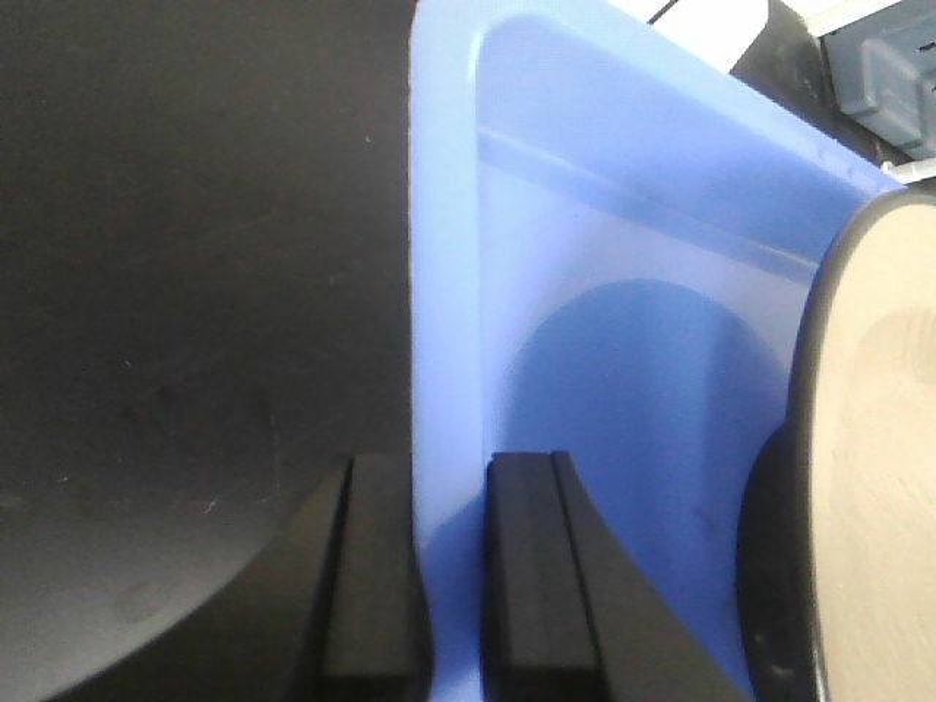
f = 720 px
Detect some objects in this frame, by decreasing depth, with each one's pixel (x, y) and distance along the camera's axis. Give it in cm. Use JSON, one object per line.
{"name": "gray plastic box", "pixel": [884, 63], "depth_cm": 86.3}
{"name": "beige round lid", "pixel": [863, 395], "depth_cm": 20.3}

